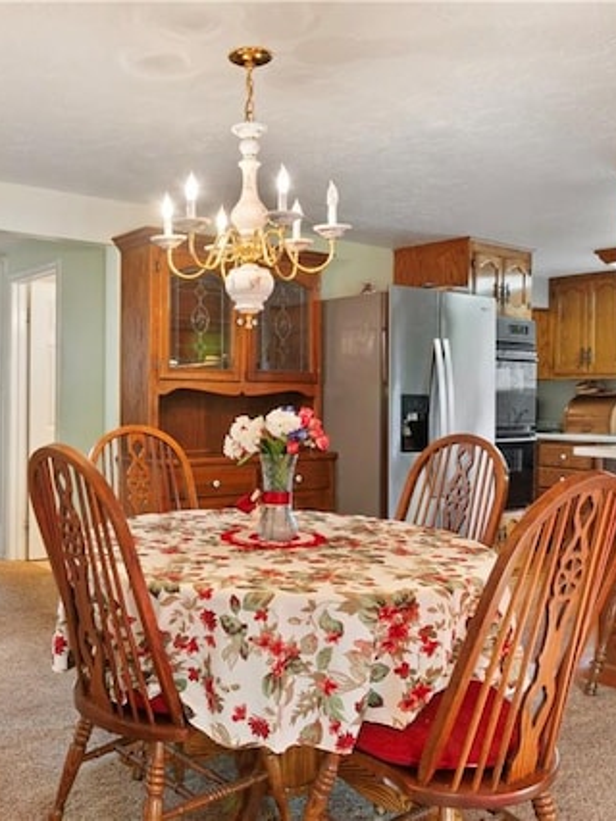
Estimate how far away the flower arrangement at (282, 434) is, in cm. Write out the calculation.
Opposite edges: (222, 450), (327, 434)
Actual span ≈ 27.2 cm
Span in the image = √((327 − 222)² + (450 − 434)²) = 106 px
Focal length ≈ 810 px
Depth = focal length × actual span / span in the image = 810 × 27.2 / 106 = 207.8 cm
